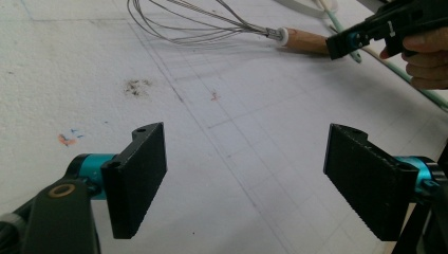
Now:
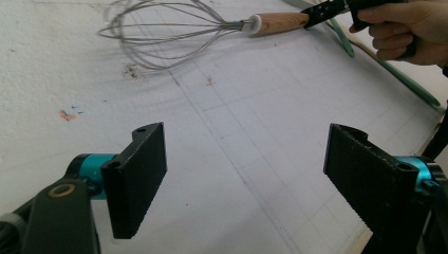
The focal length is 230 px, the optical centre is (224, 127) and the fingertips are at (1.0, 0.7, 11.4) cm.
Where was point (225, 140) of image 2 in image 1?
[232, 158]
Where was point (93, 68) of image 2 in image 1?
[93, 87]
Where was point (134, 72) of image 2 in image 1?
[136, 89]
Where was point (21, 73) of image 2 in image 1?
[19, 96]
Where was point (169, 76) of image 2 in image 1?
[172, 92]
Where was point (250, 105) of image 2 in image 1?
[257, 119]
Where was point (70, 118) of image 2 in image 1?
[69, 142]
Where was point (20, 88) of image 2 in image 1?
[18, 113]
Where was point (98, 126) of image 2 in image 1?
[99, 150]
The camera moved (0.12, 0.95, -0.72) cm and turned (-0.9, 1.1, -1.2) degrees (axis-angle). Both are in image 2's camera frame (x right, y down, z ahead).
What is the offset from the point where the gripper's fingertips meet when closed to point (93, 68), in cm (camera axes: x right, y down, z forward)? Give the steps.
Match in image 1: (93, 87)
Lens distortion: small
Corrected for the turn = (93, 87) rotated by (0.9, -1.1, 1.2) degrees = (88, 80)
Parallax in y = 80 − 68 = 12 px
Pixels from centre = 80 − 127 = -47 px
Depth = (focal length × move down − pixels from centre × move ahead) / parallax = (230 × 0.95 − (-47) × (-0.72)) / 12 = (218.5 − 33.84) / 12 = 184.66 / 12 = 15.4 cm
Right of the camera = (x − centre x) × depth / focal length = (93 − 224) × 15.4 / 230 = -8.8 cm
Down from the camera = (y − centre y) × depth / focal length = (68 − 127) × 15.4 / 230 = -4.0 cm
From the fingertips = (right, down, depth) − fingertips = (-8.8, -4.0, 15.4) − (1.0, 0.7, 11.4) = (-9.8, -4.7, 4.0) cm
Would the fingertips close on that exact spot? no
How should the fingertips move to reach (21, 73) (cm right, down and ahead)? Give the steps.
Match in image 1: (19, 96)
Lens distortion: small
Corrected for the turn = (19, 96) rotated by (0.9, -1.1, 1.2) degrees = (11, 87)
Parallax in y = 87 − 73 = 14 px
Pixels from centre = 87 − 127 = -40 px
Depth = (focal length × move down − pixels from centre × move ahead) / parallax = (230 × 0.95 − (-40) × (-0.72)) / 14 = (218.5 − 28.8) / 14 = 189.7 / 14 = 13.5 cm
Right of the camera = (x − centre x) × depth / focal length = (21 − 224) × 13.5 / 230 = -11.9 cm
Down from the camera = (y − centre y) × depth / focal length = (73 − 127) × 13.5 / 230 = -3.2 cm
From the fingertips = (right, down, depth) − fingertips = (-11.9, -3.2, 13.5) − (1.0, 0.7, 11.4) = (-12.9, -3.9, 2.1) cm
Would the fingertips close on that exact spot? no
